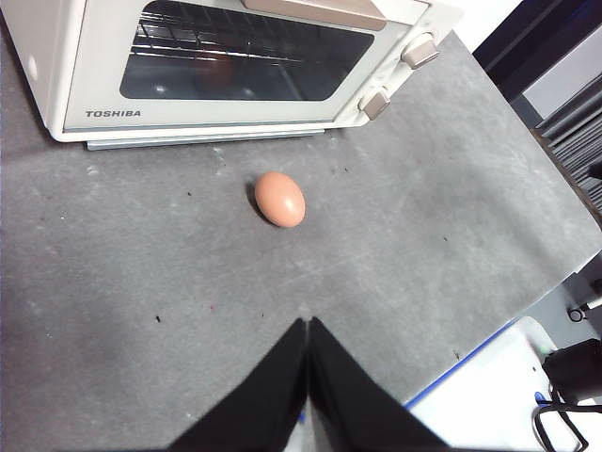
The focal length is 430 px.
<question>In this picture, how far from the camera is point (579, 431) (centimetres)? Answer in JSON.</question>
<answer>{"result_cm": 51.8}</answer>
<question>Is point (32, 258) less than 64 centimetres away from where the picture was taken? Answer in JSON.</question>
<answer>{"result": true}</answer>
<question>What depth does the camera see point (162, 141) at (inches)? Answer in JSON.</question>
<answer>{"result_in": 15.0}</answer>
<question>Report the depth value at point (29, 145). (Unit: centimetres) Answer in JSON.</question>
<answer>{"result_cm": 33.6}</answer>
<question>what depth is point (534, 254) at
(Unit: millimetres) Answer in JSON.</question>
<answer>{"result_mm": 686}</answer>
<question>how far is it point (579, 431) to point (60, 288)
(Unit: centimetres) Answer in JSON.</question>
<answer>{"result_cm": 58.5}</answer>
